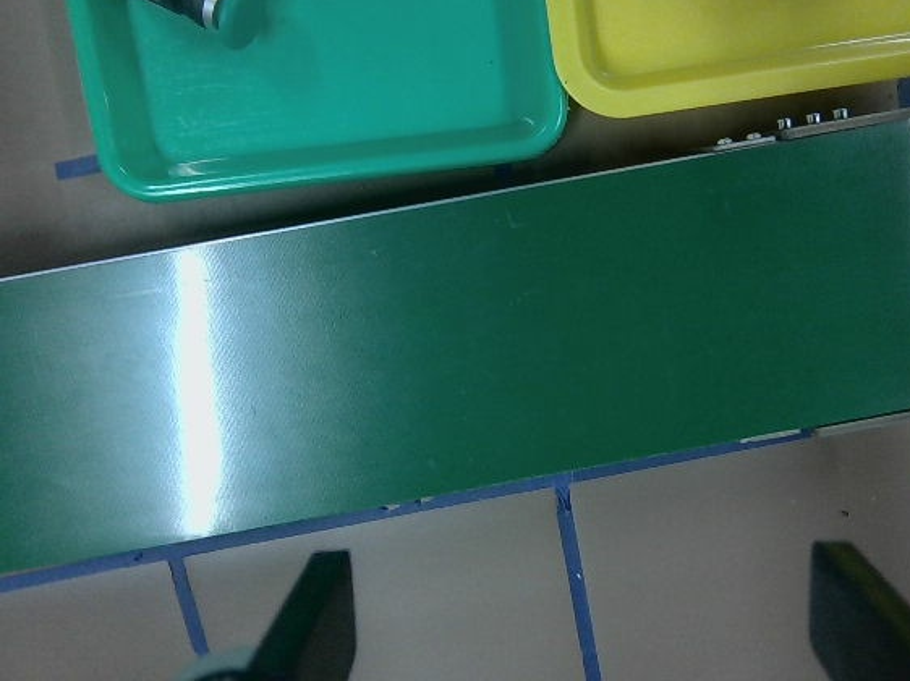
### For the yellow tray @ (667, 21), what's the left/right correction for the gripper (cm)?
Right by 6.9 cm

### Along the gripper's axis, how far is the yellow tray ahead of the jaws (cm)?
28.5 cm

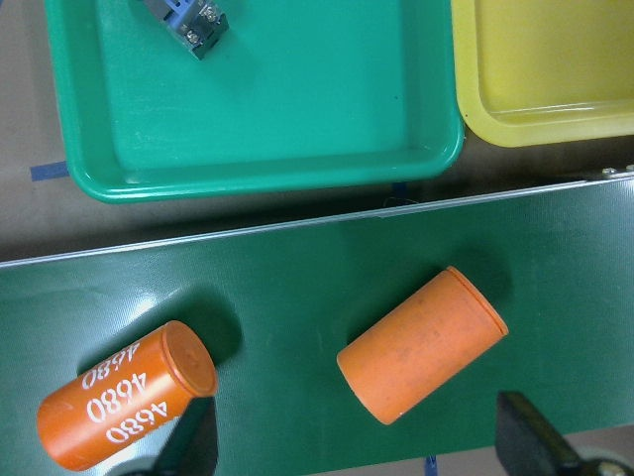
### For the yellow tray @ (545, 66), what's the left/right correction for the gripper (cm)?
Right by 14.2 cm

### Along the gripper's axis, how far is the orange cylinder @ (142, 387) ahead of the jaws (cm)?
6.9 cm

